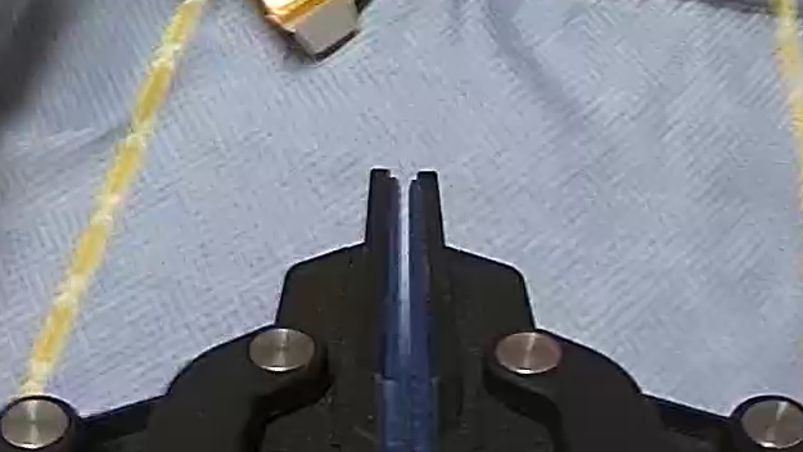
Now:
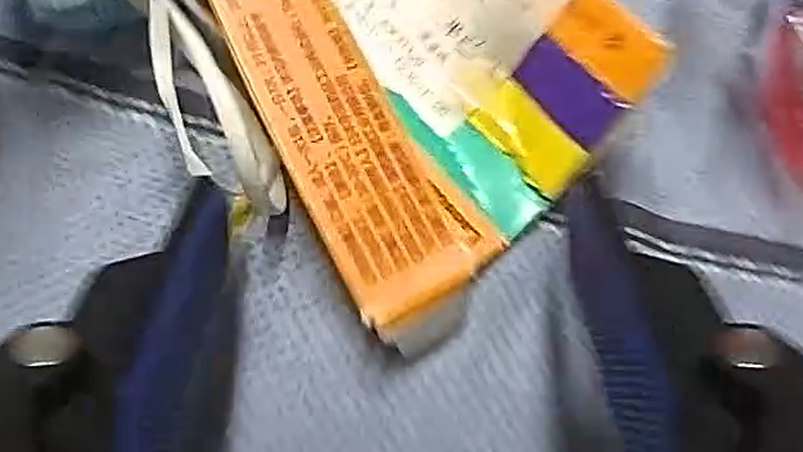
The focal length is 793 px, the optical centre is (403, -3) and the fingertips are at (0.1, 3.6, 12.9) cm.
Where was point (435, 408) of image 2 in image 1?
[338, 87]
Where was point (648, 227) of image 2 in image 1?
out of view
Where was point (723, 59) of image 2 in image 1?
out of view
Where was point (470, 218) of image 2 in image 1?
out of view
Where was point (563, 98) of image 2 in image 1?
out of view
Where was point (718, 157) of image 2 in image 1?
out of view
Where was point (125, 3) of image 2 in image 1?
out of view
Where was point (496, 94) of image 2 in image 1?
out of view
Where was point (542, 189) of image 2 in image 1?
out of view
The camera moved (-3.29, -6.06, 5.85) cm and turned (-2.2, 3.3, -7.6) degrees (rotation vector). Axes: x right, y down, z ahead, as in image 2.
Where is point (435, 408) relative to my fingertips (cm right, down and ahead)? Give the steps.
Same point in image 1: (338, 87)
Lens distortion: too large to triangulate
Estimated depth ≈ 12.5 cm
Right of the camera ≈ 0.6 cm
Down from the camera ≈ 7.2 cm
From the fingertips = (right, down, depth) - fingertips = (0.6, 7.2, 12.5) - (0.1, 3.6, 12.9) = (0.5, 3.6, -0.4) cm
Between the fingers? no
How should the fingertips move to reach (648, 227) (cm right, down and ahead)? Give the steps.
Same point in image 1: out of view, so can't triangulate
Estimated depth ≈ 15.2 cm
Right of the camera ≈ 5.0 cm
Down from the camera ≈ 4.7 cm
From the fingertips = (right, down, depth) - fingertips = (5.0, 4.7, 15.2) - (0.1, 3.6, 12.9) = (4.9, 1.1, 2.3) cm
Between the fingers? no
